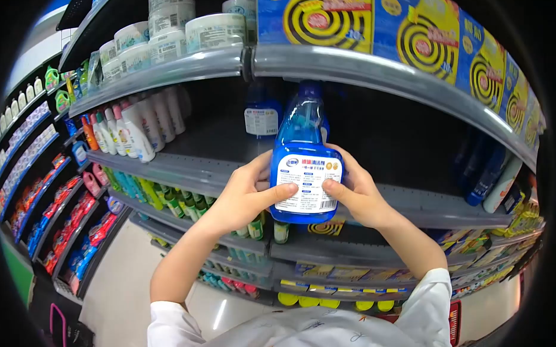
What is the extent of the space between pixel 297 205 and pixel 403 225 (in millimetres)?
161

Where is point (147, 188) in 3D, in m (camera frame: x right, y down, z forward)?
(-0.444, 0.049, 0.504)

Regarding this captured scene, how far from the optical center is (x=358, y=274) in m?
0.536

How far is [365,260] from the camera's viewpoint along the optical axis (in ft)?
1.552

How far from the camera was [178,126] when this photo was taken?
19.14 inches

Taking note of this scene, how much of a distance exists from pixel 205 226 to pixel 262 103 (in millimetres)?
336

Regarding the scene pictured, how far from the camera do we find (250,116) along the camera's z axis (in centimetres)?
42.7

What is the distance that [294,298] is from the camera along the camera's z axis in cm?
94.1

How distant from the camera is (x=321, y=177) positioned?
8.51 inches

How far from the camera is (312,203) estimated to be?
0.726ft

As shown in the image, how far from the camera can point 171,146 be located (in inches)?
18.28

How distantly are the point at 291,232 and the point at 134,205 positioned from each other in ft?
2.804

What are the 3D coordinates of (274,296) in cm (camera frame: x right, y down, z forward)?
(-1.7, 79.7, 98.4)

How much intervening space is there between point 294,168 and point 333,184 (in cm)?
5.1

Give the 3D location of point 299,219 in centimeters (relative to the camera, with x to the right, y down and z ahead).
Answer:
(2.8, 6.1, 23.6)

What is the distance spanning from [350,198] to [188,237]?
211mm

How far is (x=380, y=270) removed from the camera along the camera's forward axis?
19.78 inches
